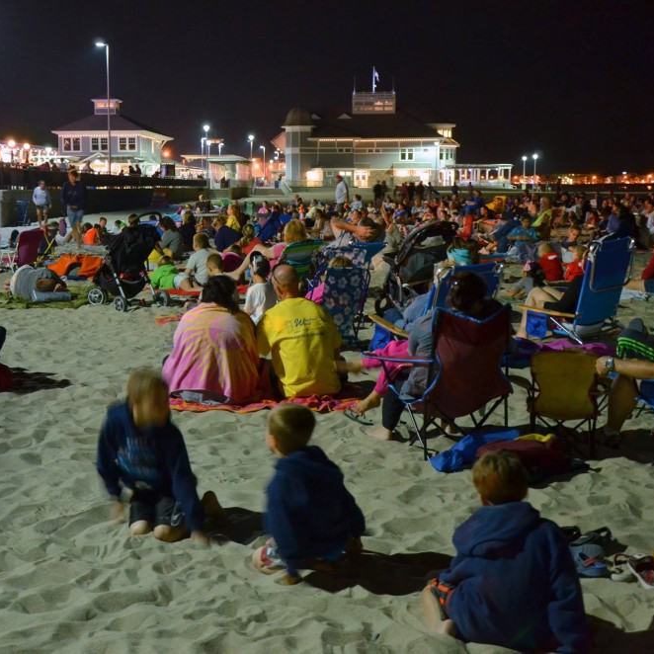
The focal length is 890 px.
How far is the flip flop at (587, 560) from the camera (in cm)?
402.0
